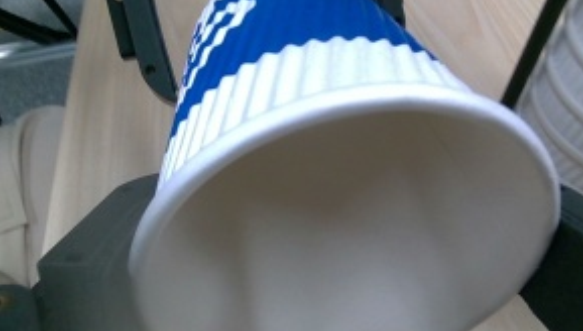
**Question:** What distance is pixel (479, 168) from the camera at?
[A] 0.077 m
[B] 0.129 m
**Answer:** A

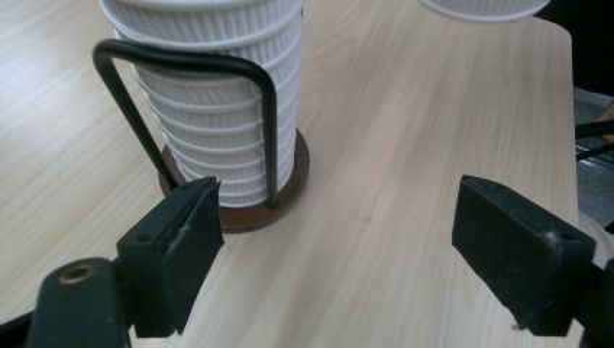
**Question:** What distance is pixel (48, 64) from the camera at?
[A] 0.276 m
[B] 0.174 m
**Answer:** A

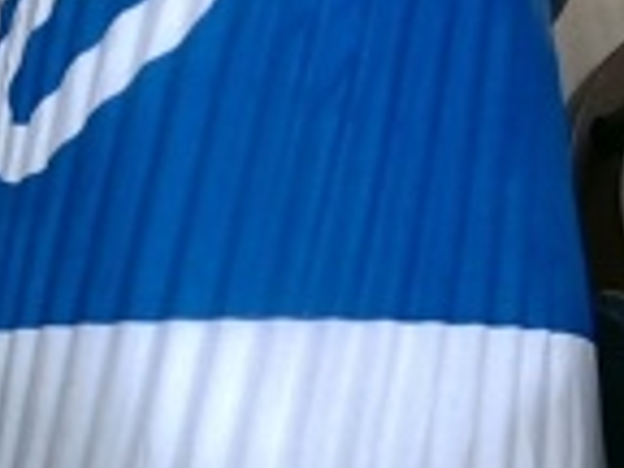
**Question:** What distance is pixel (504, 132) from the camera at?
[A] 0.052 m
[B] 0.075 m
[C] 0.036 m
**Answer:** B

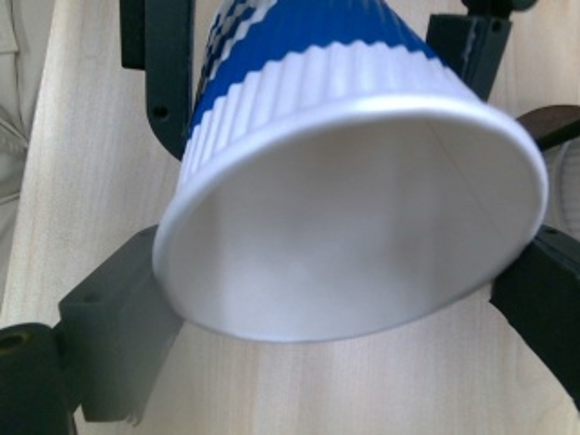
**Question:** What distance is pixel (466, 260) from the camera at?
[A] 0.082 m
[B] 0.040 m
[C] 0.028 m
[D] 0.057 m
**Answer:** A

